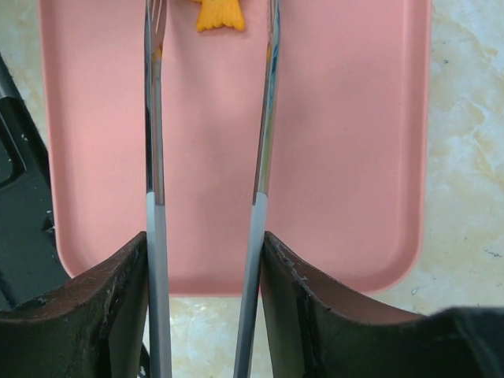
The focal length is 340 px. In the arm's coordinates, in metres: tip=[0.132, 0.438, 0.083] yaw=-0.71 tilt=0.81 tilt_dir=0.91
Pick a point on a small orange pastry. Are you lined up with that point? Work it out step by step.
Small orange pastry: pixel (221, 15)
Spot straight below the gripper: (213, 217)
Error right in the image ≈ 0.005 m
Error up in the image ≈ 0.117 m
Image right, in the arm's axes = (cos(yaw), sin(yaw)) = (cos(-0.71), sin(-0.71)) = (0.758, -0.652)
Image up, in the arm's axes = (-sin(yaw), cos(yaw)) = (0.652, 0.758)
Move = error right × image right + error up × image up = 0.005 × (0.758, -0.652) + 0.117 × (0.652, 0.758) = (0.080, 0.085) m
Target = tip + move = (0.132, 0.438) + (0.080, 0.085) = (0.212, 0.523) m
Distance to move = √(0.080² + 0.085²) = 0.117 m
Lined up (within 0.02 m)? 0.117 ≥ 0.02, so no
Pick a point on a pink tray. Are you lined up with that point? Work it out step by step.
Pink tray: pixel (353, 61)
Spot straight below the gripper: (213, 217)
Error right in the image ≈ 0.082 m
Error up in the image ≈ 0.094 m
Image right, in the arm's axes = (cos(yaw), sin(yaw)) = (cos(-0.71), sin(-0.71)) = (0.758, -0.652)
Image up, in the arm's axes = (-sin(yaw), cos(yaw)) = (0.652, 0.758)
Move = error right × image right + error up × image up = 0.082 × (0.758, -0.652) + 0.094 × (0.652, 0.758) = (0.123, 0.018) m
Target = tip + move = (0.132, 0.438) + (0.123, 0.018) = (0.255, 0.456) m
Distance to move = √(0.123² + 0.018²) = 0.124 m
Lined up (within 0.02 m)? 0.124 ≥ 0.02, so no
